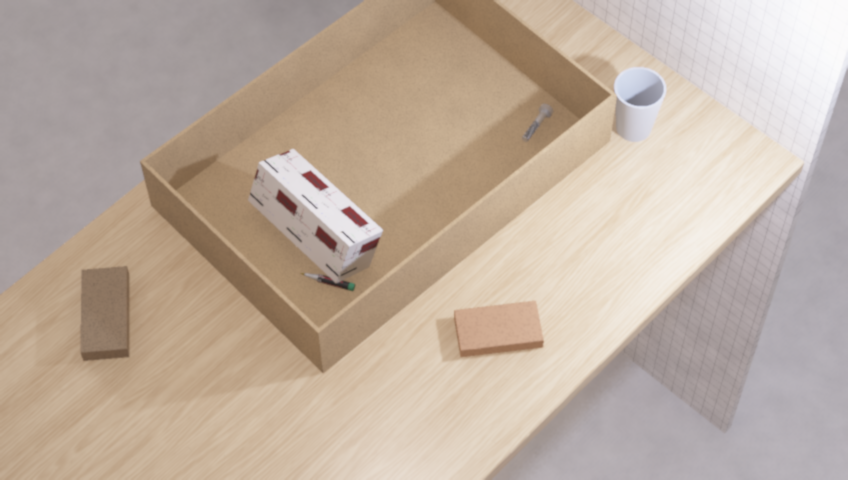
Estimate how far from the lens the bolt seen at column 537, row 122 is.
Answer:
2.70 meters
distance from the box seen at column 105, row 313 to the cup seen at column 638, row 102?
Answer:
0.89 meters
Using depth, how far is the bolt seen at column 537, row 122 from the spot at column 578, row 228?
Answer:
0.20 meters
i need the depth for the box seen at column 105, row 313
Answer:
2.51 meters
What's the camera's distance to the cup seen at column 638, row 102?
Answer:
2.71 meters
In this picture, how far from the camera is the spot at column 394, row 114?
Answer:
2.73 meters
